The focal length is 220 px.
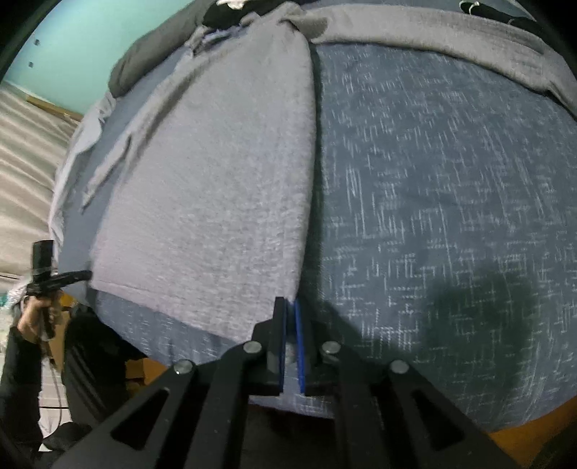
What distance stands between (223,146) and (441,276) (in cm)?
24.3

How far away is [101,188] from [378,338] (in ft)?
2.516

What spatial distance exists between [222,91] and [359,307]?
351mm

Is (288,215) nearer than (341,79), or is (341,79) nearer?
(288,215)

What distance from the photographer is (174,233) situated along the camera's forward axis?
0.221 m

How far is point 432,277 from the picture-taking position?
0.371ft

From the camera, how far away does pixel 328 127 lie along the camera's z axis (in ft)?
0.571

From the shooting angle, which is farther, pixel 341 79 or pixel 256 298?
pixel 341 79

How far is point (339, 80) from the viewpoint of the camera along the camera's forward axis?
185 mm

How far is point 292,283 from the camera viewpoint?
14.4 cm

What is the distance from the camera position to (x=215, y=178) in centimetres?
21.6

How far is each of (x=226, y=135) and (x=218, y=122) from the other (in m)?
0.041

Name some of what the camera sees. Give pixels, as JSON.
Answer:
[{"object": "turquoise wall", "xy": [90, 43]}]

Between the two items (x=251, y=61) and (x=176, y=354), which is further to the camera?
(x=251, y=61)

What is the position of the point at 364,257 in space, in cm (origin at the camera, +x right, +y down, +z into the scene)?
(5.0, 0.7, 13.6)

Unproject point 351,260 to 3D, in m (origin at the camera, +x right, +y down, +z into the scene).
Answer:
(0.042, 0.009, 0.139)

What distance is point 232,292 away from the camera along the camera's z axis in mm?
167

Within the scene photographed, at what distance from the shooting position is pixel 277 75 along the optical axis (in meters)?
0.226
